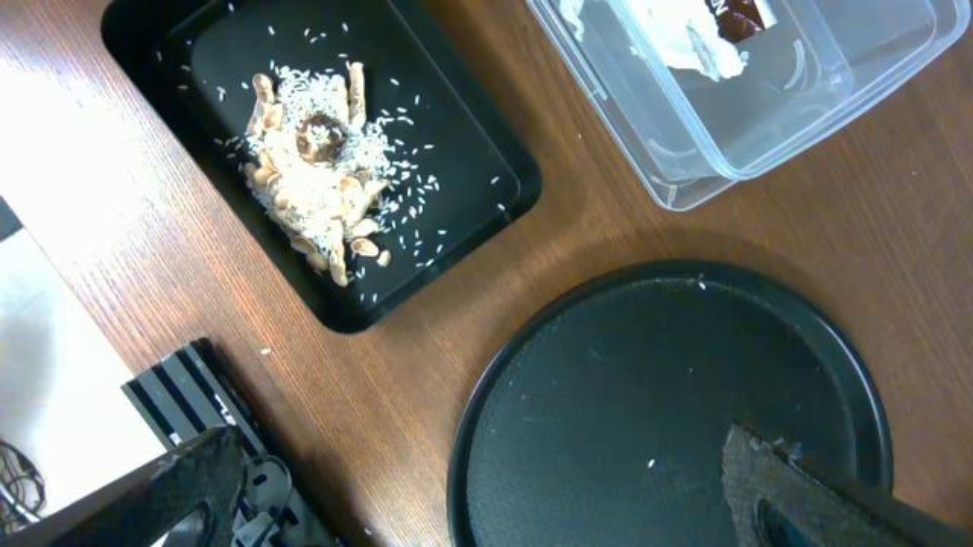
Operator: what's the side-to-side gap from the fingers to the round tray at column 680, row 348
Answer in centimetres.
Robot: right: 15.7 centimetres
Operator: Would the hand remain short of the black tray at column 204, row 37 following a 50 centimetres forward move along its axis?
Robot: no
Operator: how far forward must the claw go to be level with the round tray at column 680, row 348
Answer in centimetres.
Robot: about 26.5 centimetres
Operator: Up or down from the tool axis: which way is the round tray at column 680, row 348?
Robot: down
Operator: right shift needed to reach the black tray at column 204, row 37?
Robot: no
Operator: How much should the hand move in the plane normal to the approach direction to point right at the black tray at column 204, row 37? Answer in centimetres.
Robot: left: 21.0 centimetres, then up: 7.1 centimetres
